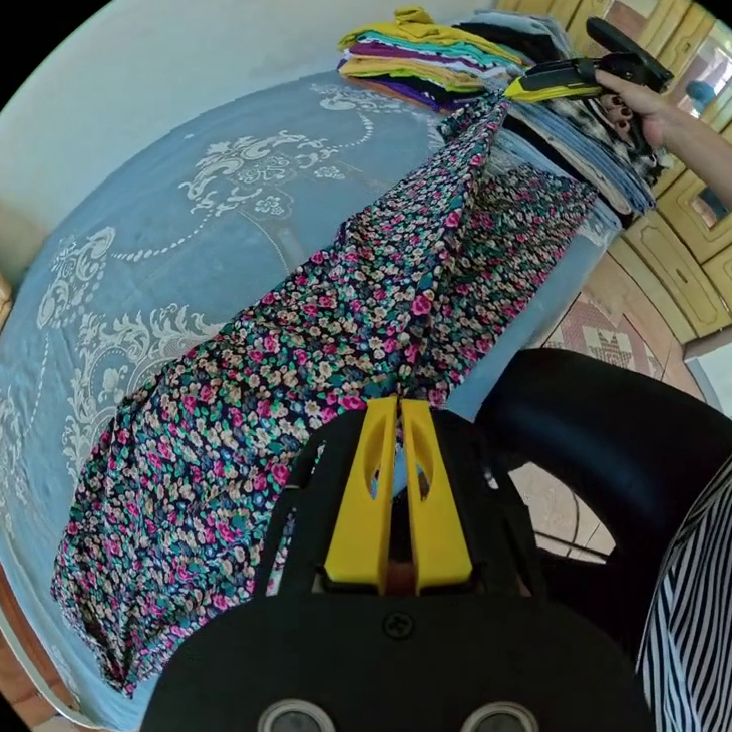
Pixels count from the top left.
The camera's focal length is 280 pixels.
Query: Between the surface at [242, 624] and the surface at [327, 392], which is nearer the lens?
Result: The surface at [242, 624]
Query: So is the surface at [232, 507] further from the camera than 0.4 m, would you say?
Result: Nope
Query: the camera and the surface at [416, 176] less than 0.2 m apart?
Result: Nope
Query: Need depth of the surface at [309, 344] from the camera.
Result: 0.244 m
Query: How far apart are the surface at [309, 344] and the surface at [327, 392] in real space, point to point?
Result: 0.046 m
